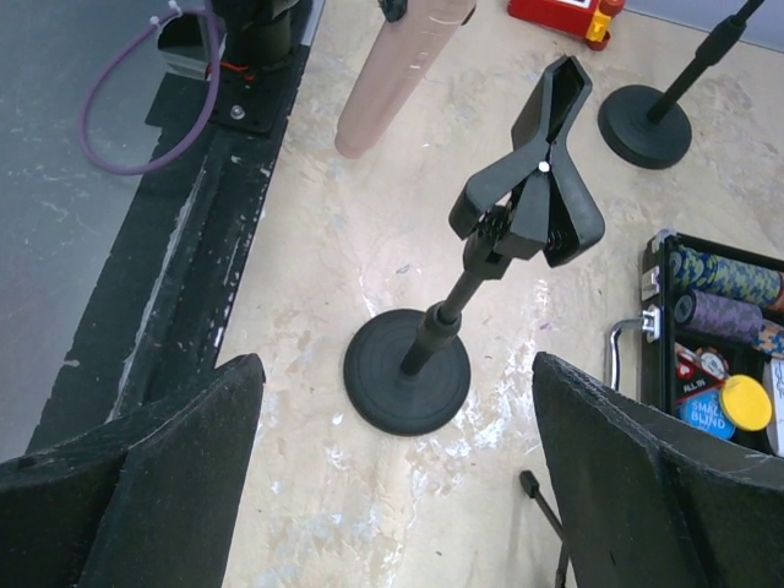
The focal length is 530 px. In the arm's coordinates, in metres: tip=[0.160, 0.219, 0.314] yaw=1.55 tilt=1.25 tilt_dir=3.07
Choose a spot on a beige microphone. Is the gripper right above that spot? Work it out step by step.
Beige microphone: pixel (414, 37)
Going straight down, the gripper lands at: (335, 494)
Gap right in the picture ≈ 0.015 m
Gap up in the picture ≈ 0.192 m
Picture right, in the arm's axes = (cos(yaw), sin(yaw)) = (cos(1.55), sin(1.55)) = (0.021, 1.000)
Picture up, in the arm's axes = (-sin(yaw), cos(yaw)) = (-1.000, 0.021)
Move = gap right × picture right + gap up × picture up = 0.015 × (0.021, 1.000) + 0.192 × (-1.000, 0.021) = (-0.192, 0.019) m
Target = tip + move = (0.160, 0.219) + (-0.192, 0.019) = (-0.032, 0.238) m
Length of the move = √((-0.192)² + 0.019²) = 0.193 m
Lined up (within 0.02 m)? 0.193 ≥ 0.02, so no
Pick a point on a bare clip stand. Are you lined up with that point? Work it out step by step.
Bare clip stand: pixel (407, 364)
Going straight down, the gripper lands at: (335, 494)
Gap right in the picture ≈ 0.051 m
Gap up in the picture ≈ 0.097 m
Picture right, in the arm's axes = (cos(yaw), sin(yaw)) = (cos(1.55), sin(1.55)) = (0.021, 1.000)
Picture up, in the arm's axes = (-sin(yaw), cos(yaw)) = (-1.000, 0.021)
Move = gap right × picture right + gap up × picture up = 0.051 × (0.021, 1.000) + 0.097 × (-1.000, 0.021) = (-0.096, 0.053) m
Target = tip + move = (0.160, 0.219) + (-0.096, 0.053) = (0.064, 0.272) m
Length of the move = √((-0.096)² + 0.053²) = 0.110 m
Lined up (within 0.02 m)? 0.110 ≥ 0.02, so no
